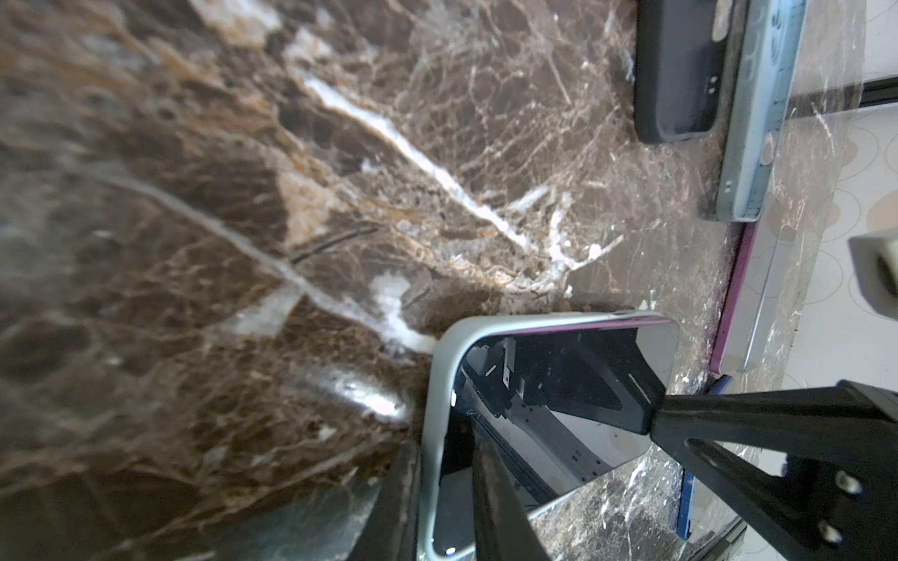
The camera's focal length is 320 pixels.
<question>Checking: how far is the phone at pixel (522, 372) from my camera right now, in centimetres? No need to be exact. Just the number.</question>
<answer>10</answer>
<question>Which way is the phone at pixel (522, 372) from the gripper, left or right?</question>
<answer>right</answer>
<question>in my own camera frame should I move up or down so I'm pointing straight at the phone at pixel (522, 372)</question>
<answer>up</answer>
